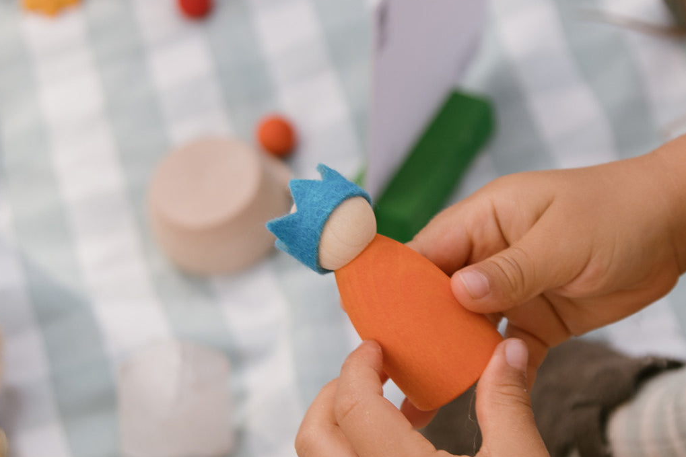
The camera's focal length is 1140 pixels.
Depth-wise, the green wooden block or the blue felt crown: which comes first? The blue felt crown.
